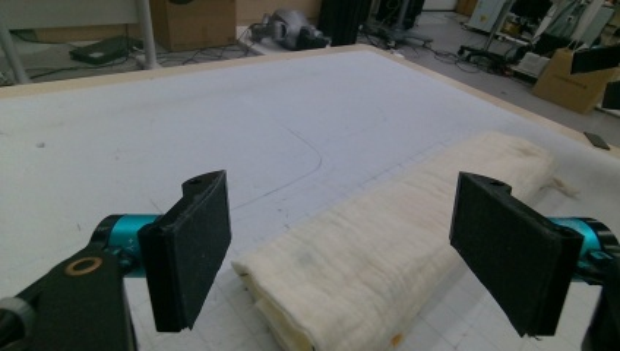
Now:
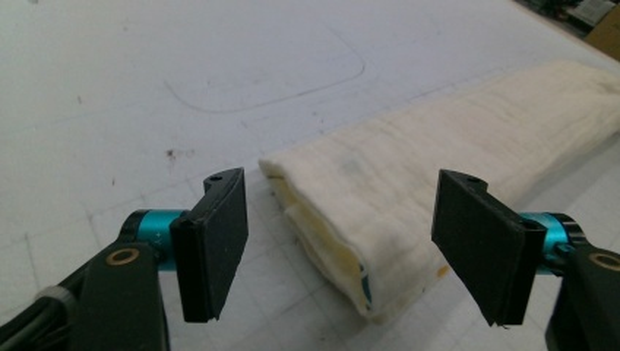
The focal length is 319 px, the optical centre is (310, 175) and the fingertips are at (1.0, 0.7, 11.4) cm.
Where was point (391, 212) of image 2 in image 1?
[340, 294]
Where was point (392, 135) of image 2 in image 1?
[340, 225]
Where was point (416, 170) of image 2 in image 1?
[359, 254]
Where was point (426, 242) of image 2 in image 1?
[371, 317]
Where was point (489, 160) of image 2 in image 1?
[423, 235]
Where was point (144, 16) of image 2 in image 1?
[132, 144]
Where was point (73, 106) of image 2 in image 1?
[74, 233]
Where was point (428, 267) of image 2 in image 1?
[374, 339]
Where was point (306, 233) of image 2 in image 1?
[272, 322]
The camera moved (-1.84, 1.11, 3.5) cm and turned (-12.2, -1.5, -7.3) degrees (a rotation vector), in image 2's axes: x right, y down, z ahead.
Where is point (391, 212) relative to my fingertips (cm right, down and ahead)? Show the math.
Match in image 1: (340, 294)
Lens distortion: small
Without the rotation = (340, 294) rotated by (12.2, 1.5, 7.3) degrees = (336, 225)
Shift in x = 336 - 391 = -55 px
Pixels from centre = 336 - 310 = 26 px
Depth = (focal length · move right - pixels from centre · move ahead) / shift = (319 · (-1.84) - 26 · 3.5) / (-55) = (-586.96 - 91) / (-55) = -677.96 / (-55) = 12.3 cm
Right of the camera = (x - centre x) · depth / focal length = (391 - 310) · 12.3 / 319 = 3.1 cm
Down from the camera = (y - centre y) · depth / focal length = (212 - 175) · 12.3 / 319 = 1.4 cm
Offset = (right, down, depth) - fingertips = (3.1, 1.4, 12.3) - (1.0, 0.7, 11.4) = (2.1, 0.7, 0.9) cm
Would the fingertips close on that exact spot? maybe
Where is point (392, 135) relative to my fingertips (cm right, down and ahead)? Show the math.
Match in image 1: (340, 225)
Lens distortion: small
Without the rotation = (340, 225) rotated by (12.2, 1.5, 7.3) degrees = (346, 161)
Shift in x = 346 - 392 = -46 px
Pixels from centre = 346 - 310 = 36 px
Depth = (focal length · move right - pixels from centre · move ahead) / shift = (319 · (-1.84) - 36 · 3.5) / (-46) = (-586.96 - 126) / (-46) = -712.96 / (-46) = 15.5 cm
Right of the camera = (x - centre x) · depth / focal length = (392 - 310) · 15.5 / 319 = 4.0 cm
Down from the camera = (y - centre y) · depth / focal length = (135 - 175) · 15.5 / 319 = -1.9 cm
Offset = (right, down, depth) - fingertips = (4.0, -1.9, 15.5) - (1.0, 0.7, 11.4) = (3.0, -2.6, 4.1) cm
Would the fingertips close on that exact spot? no
